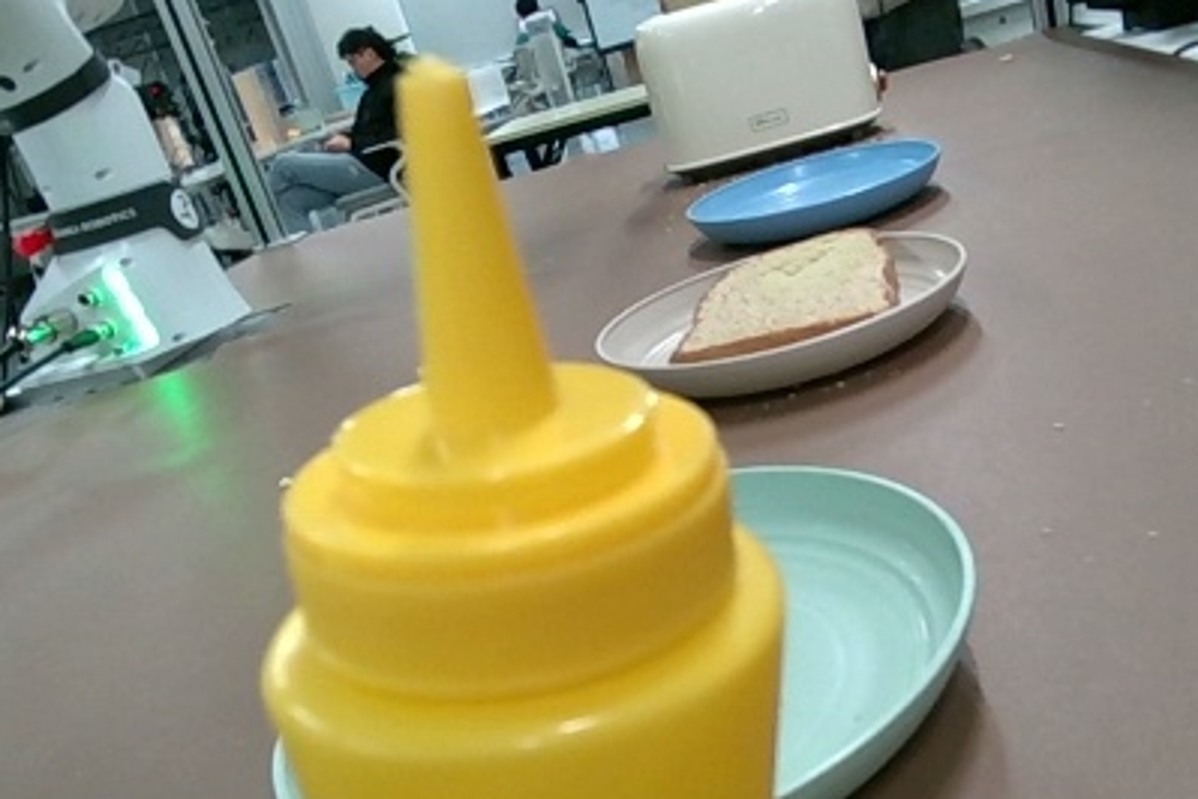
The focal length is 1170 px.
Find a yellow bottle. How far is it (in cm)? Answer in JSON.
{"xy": [523, 668], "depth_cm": 7.6}
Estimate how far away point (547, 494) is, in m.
0.07
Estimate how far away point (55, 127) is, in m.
1.00
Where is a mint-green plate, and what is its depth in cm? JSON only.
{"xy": [878, 569], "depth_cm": 35.0}
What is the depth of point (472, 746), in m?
0.08
